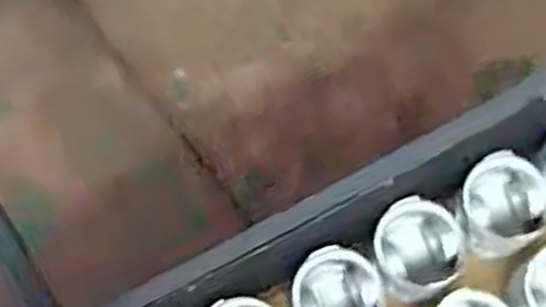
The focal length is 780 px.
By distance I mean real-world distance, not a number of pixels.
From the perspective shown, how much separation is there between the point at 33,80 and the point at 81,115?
130 mm

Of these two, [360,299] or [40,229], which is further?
[40,229]

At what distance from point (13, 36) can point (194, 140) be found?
0.45 meters

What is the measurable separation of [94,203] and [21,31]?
1.342 feet

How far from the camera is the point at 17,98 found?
5.507ft

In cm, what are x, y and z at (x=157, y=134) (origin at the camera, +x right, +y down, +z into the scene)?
(-25.3, -4.1, 170.0)

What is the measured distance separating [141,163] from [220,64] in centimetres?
27.6

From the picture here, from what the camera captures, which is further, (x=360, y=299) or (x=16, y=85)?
(x=16, y=85)

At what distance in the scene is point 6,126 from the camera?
166.1 cm

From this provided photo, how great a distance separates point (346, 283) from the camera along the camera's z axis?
0.97 metres

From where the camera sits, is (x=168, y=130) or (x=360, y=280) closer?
(x=360, y=280)

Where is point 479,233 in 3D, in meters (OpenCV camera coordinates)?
(0.252, 0.098, 0.967)

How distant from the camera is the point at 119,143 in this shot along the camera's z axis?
1698 millimetres

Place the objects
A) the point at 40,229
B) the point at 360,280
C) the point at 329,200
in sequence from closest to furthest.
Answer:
the point at 329,200, the point at 360,280, the point at 40,229

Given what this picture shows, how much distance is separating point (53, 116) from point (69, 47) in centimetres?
15.9

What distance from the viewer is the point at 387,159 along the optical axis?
811 millimetres

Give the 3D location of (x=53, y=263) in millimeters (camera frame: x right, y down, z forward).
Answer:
(-452, 226, 1593)

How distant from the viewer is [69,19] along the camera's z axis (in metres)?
1.71

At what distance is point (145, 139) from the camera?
170.1cm

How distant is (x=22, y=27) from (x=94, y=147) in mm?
308

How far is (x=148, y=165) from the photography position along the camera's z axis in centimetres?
169.1

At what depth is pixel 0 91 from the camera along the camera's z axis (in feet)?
5.49

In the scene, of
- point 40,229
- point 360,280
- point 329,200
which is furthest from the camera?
point 40,229
